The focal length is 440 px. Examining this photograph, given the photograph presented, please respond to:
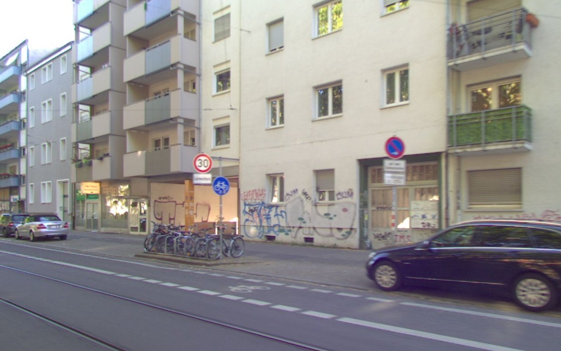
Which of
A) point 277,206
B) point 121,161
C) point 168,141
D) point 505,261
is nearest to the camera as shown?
point 505,261

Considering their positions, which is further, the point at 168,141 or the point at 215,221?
the point at 215,221

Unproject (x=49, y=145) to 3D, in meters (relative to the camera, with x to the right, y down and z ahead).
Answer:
(-19.97, -2.50, 38.91)

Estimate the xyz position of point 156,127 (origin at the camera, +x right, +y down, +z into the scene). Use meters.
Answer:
(-7.20, -2.71, 26.12)

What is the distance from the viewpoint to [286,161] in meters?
19.5

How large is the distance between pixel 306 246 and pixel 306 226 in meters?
0.81

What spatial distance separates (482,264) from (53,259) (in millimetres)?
13794

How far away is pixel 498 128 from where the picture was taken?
12.9 metres

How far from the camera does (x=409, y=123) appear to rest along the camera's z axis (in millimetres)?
15503

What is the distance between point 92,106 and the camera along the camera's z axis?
33.2 meters

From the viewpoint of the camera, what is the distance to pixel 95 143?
3213 cm

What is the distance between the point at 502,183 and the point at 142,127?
19.9 meters

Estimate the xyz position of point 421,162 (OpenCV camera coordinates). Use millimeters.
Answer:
(4981, -463, 15474)

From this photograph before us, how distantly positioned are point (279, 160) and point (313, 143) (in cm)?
205

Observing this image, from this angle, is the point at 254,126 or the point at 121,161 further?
the point at 121,161

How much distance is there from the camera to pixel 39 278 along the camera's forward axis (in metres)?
10.2

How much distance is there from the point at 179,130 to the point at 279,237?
26.7ft

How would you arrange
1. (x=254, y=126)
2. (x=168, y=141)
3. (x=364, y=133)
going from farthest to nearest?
(x=168, y=141) → (x=254, y=126) → (x=364, y=133)

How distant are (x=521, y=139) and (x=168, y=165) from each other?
1697 centimetres

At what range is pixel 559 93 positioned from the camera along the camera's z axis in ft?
40.9

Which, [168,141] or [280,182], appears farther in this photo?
[168,141]

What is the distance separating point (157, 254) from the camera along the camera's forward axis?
15.8 meters

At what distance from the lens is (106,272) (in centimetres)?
1175
